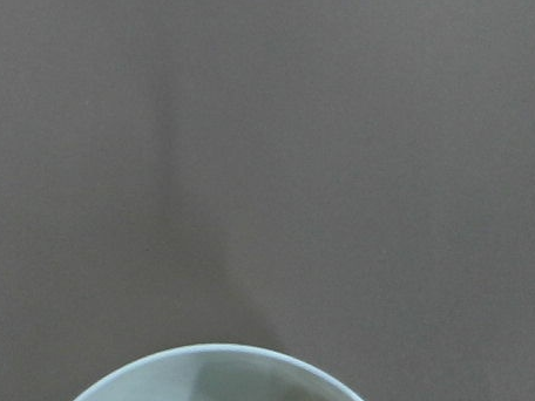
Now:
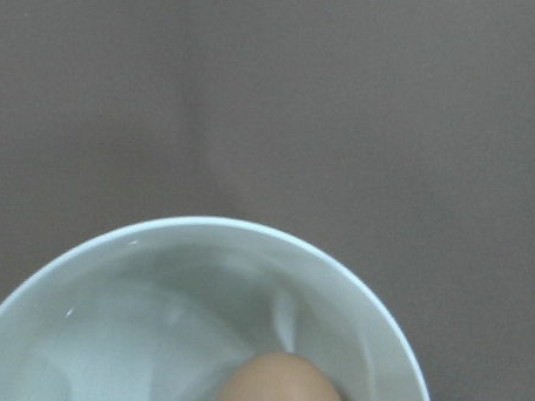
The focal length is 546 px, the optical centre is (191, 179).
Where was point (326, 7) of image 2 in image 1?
[359, 83]
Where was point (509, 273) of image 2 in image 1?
[532, 322]
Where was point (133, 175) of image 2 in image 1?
[188, 238]
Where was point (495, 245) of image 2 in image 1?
[519, 296]
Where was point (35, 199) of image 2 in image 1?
[102, 262]
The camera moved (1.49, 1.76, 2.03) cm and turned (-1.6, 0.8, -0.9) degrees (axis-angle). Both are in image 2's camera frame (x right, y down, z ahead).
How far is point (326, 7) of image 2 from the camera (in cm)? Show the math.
Same point in image 1: (359, 83)
Lens distortion: small
With the camera's turn undone = (359, 83) rotated by (1.6, -0.8, 0.9) degrees = (353, 70)
Disparity in y = 70 - 7 = 63 px
Pixels from centre = 70 - 179 = -109 px
Depth = (focal length · move down - pixels from centre · move ahead) / disparity = (546 · 1.76 - (-109) · 2.03) / 63 = (960.96 - (-221.27)) / 63 = 1182.23 / 63 = 18.8 cm
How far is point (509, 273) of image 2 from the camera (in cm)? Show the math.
Same point in image 1: (532, 322)
Lens distortion: small
With the camera's turn undone = (532, 322) rotated by (1.6, -0.8, 0.9) degrees = (517, 310)
Disparity in y = 310 - 273 = 37 px
Pixels from centre = 310 - 179 = 131 px
Depth = (focal length · move down - pixels from centre · move ahead) / disparity = (546 · 1.76 - 131 · 2.03) / 37 = (960.96 - 265.93) / 37 = 695.03 / 37 = 18.8 cm
